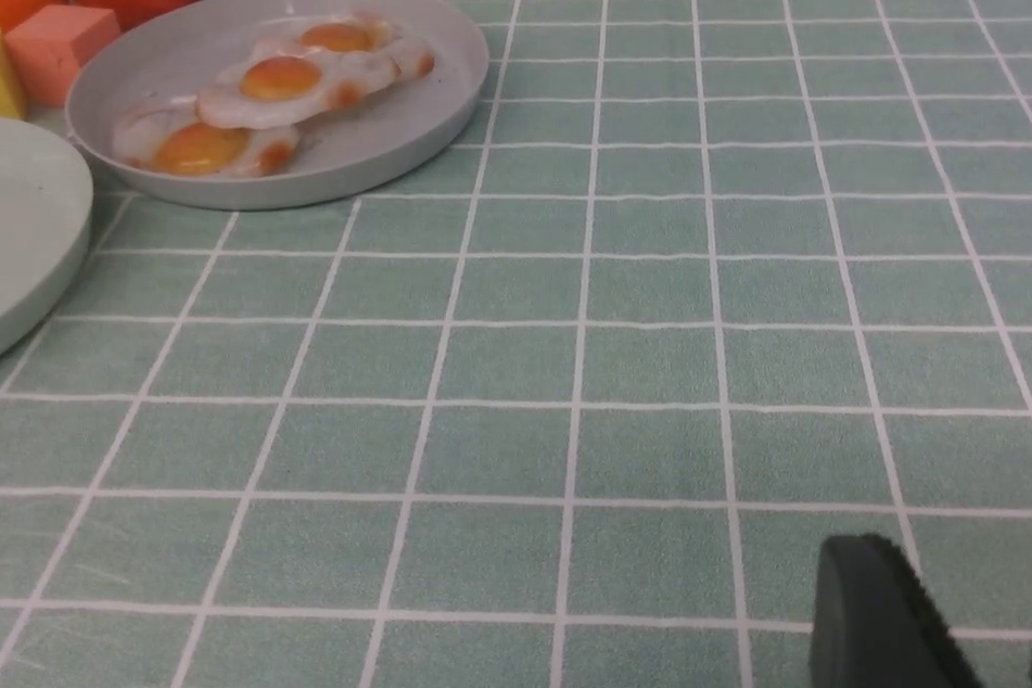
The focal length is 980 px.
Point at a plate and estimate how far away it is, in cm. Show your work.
Location: (367, 143)
Endpoints: (70, 125), (487, 69)
Size in the image = √((487 − 70)² + (125 − 69)²) = 421 px
Real size ≈ 18.3 cm
Distance = focal length × real size / size in the image = 980 × 18.3 / 421 = 42.6 cm
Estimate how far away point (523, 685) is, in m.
0.248
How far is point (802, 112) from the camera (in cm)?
44.4
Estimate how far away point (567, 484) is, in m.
0.295
